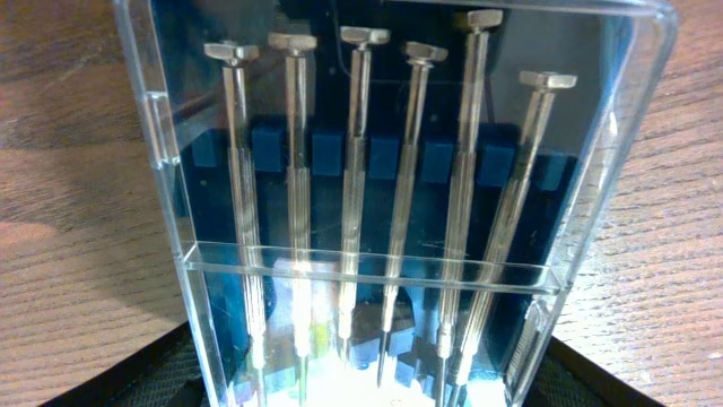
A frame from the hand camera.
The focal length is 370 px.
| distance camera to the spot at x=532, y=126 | 62 millimeters. |
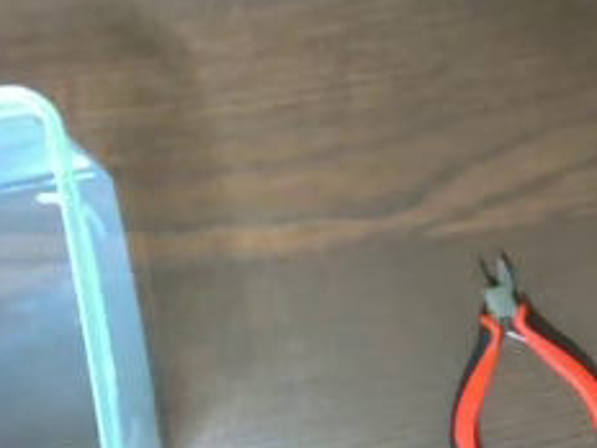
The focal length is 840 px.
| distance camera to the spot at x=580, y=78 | 429 millimeters. |
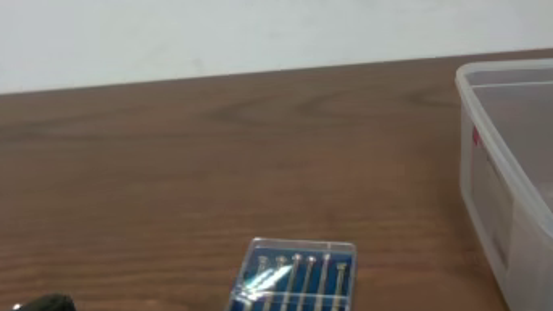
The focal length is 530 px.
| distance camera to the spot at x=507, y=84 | 326 millimeters. |
